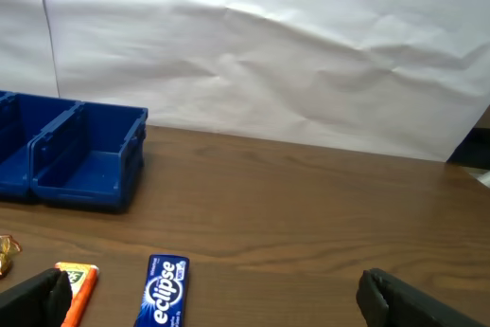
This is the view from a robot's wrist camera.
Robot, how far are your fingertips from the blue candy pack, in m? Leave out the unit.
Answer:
0.179
